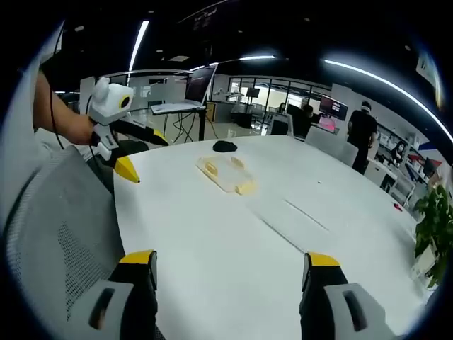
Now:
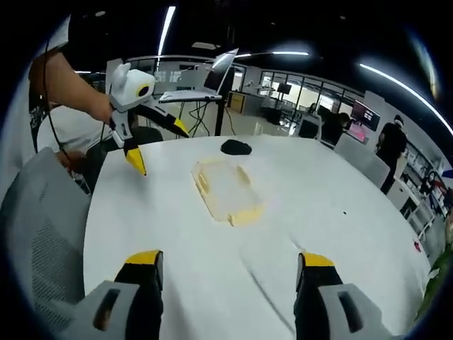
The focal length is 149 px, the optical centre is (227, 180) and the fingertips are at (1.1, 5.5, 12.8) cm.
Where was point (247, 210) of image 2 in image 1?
[246, 183]
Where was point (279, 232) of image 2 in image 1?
[274, 196]
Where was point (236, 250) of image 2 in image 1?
[247, 207]
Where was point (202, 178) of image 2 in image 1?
[210, 166]
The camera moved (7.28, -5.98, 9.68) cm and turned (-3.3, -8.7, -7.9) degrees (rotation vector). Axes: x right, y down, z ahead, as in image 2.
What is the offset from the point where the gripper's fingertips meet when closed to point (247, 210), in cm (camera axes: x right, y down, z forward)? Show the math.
Match in image 1: (246, 183)
Lens distortion: small
Without the rotation = (246, 183) rotated by (3.3, 8.7, 7.9) degrees = (270, 179)
Disparity in y = 179 − 210 = -31 px
Pixels from centre = 179 − 180 = -1 px
Depth = (focal length × move down − pixels from centre × move ahead) ÷ disparity = (149 × (-5.98) − (-1) × 9.68) ÷ (-31) = (-891.02 − (-9.68)) ÷ (-31) = -881.34 ÷ (-31) = 28.4 cm
Right of the camera = (x − centre x) × depth ÷ focal length = (247 − 227) × 28.4 ÷ 149 = 3.8 cm
Down from the camera = (y − centre y) × depth ÷ focal length = (210 − 180) × 28.4 ÷ 149 = 5.7 cm
From the fingertips = (right, down, depth) − fingertips = (3.8, 5.7, 28.4) − (1.1, 5.5, 12.8) = (2.7, 0.2, 15.6) cm
Is that point where the fingertips would close? no
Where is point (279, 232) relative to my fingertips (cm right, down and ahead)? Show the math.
Match in image 1: (274, 196)
Lens distortion: too large to triangulate
Depth ≈ 25.6 cm
Right of the camera ≈ 9.9 cm
Down from the camera ≈ 9.7 cm
From the fingertips = (right, down, depth) − fingertips = (9.9, 9.7, 25.6) − (1.1, 5.5, 12.8) = (8.8, 4.2, 12.8) cm
Is that point where the fingertips would close? no
